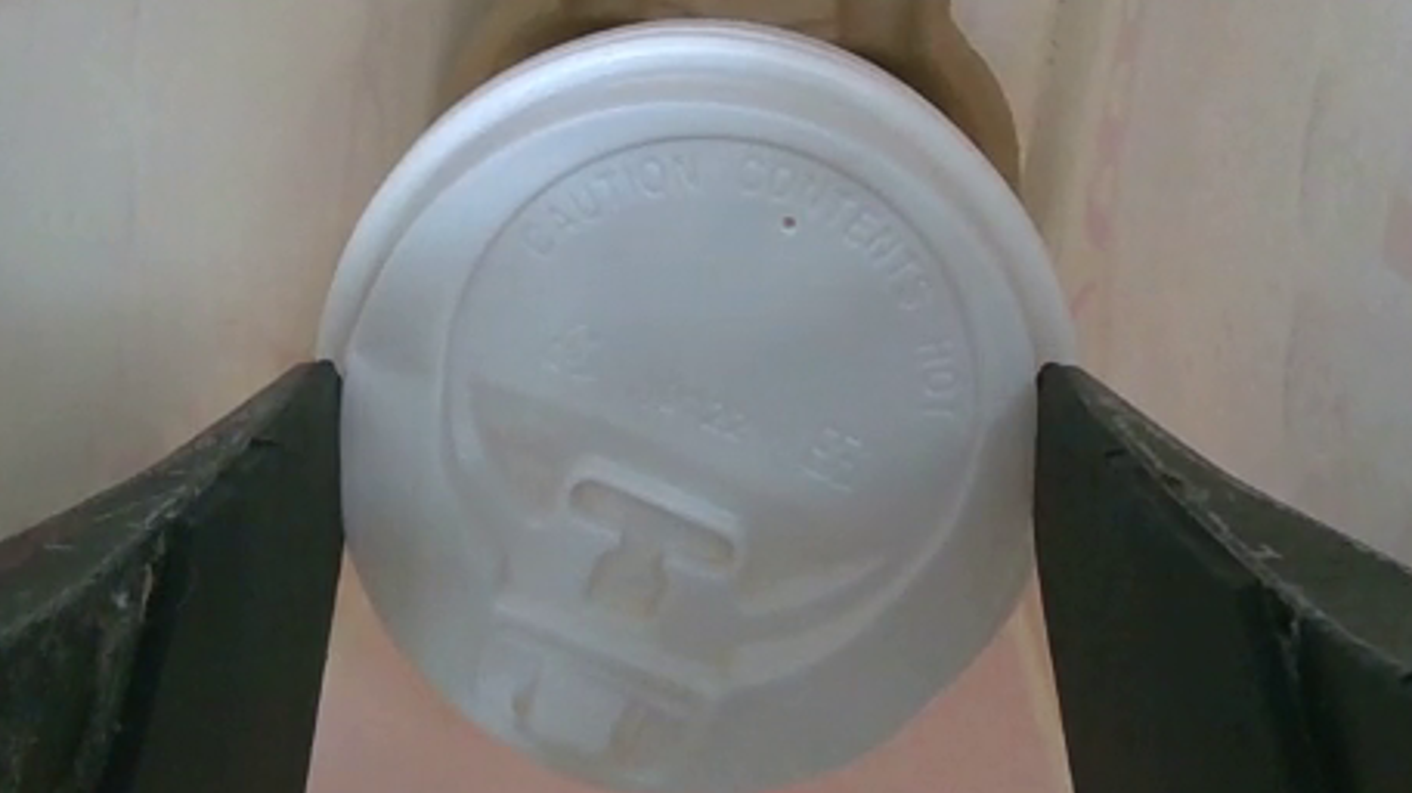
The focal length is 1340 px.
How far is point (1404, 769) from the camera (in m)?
0.068
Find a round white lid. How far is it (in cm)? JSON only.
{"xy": [692, 317], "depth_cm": 14.5}
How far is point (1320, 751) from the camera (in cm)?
7.7
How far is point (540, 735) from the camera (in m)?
0.151
